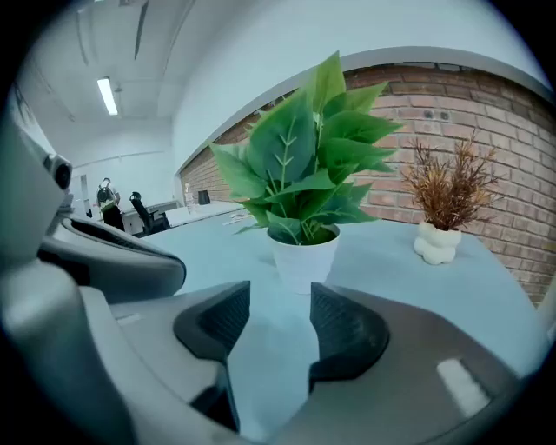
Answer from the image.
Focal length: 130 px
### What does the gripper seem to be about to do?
Grasp the potted green plant

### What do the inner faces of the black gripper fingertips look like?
They are covered in a fine ridged or bumpy texture.

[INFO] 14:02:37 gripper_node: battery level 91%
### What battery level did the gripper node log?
91%

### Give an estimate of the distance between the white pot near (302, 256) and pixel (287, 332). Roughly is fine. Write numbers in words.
nine centimetres

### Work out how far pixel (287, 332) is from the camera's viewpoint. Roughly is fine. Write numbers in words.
twelve centimetres

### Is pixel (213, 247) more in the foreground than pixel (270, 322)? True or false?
false

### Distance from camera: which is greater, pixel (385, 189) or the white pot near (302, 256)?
pixel (385, 189)

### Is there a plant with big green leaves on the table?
Yes, there is.

